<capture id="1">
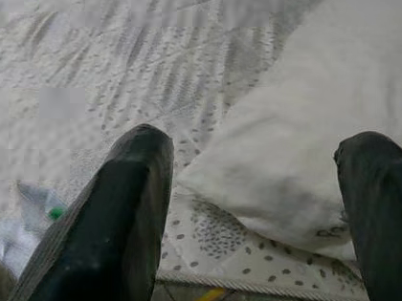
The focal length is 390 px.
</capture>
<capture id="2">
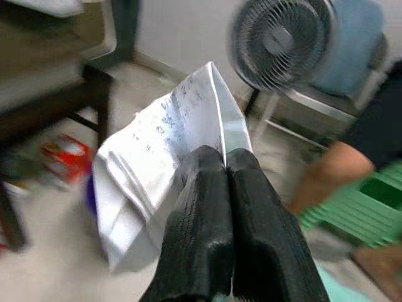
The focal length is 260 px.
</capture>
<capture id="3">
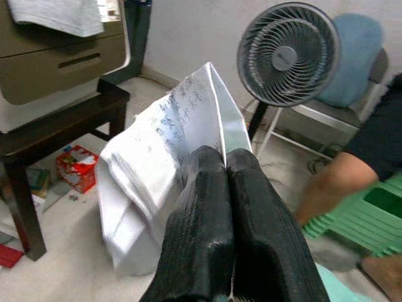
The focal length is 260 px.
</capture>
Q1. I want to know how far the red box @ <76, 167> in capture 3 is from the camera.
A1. I'd estimate 94.8 centimeters.

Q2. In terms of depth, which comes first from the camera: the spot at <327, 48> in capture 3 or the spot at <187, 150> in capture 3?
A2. The nearer one is the spot at <187, 150> in capture 3.

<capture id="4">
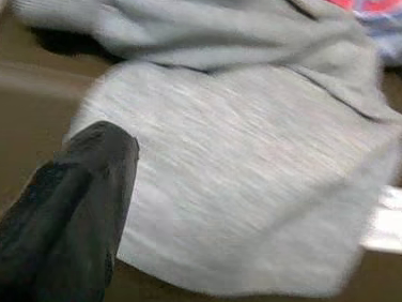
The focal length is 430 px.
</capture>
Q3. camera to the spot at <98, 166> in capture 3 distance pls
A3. 11.9 centimeters from the camera.

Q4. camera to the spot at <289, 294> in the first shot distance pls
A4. It's roughly 42.1 centimeters from the lens.

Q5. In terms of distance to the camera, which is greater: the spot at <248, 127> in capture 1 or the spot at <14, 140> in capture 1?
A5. The spot at <14, 140> in capture 1 is the farther one.

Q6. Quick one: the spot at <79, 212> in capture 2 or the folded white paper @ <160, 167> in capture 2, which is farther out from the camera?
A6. The spot at <79, 212> in capture 2 is deeper.

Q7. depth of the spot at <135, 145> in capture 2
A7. About 12.4 centimeters.

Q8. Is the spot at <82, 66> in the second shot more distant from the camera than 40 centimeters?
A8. Yes

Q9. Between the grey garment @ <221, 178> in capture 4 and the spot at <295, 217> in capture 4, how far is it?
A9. Best guess: 5.1 centimeters.

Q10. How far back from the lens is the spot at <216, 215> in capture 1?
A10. About 46.6 centimeters.

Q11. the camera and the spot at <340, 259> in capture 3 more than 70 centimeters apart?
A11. Yes

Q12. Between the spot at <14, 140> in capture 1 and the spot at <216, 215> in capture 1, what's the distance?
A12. ~27.3 centimeters

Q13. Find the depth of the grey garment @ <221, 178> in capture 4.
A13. I'd estimate 24.5 centimeters.

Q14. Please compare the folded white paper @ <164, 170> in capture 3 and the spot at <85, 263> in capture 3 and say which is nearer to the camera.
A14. Going with the folded white paper @ <164, 170> in capture 3.

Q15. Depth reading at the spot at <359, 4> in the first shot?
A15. I'd estimate 49.4 centimeters.

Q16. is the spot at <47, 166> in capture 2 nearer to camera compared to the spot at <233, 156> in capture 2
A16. No

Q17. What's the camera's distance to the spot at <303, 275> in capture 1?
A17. About 43.3 centimeters.

